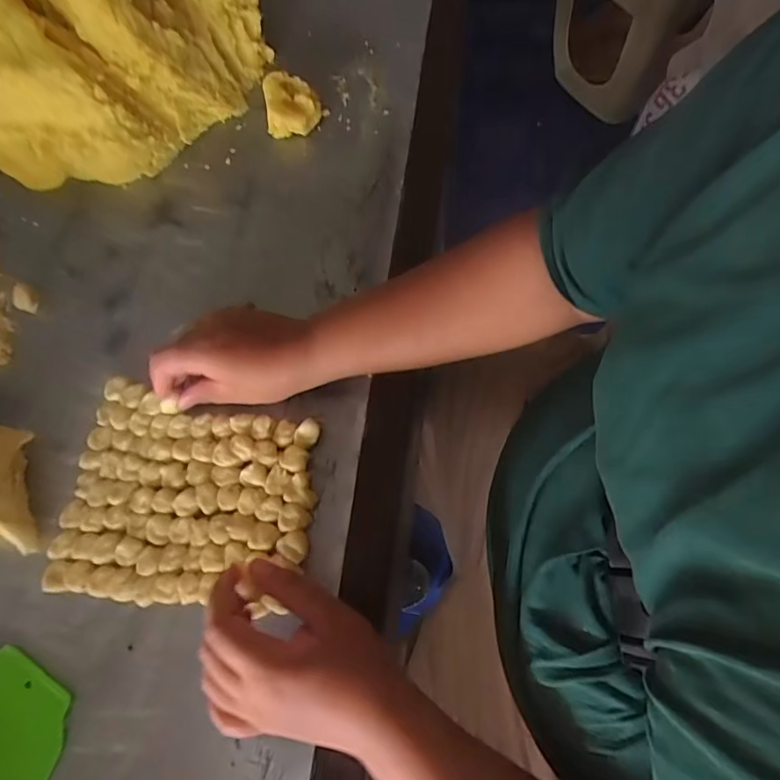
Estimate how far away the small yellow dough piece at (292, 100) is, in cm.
54.2
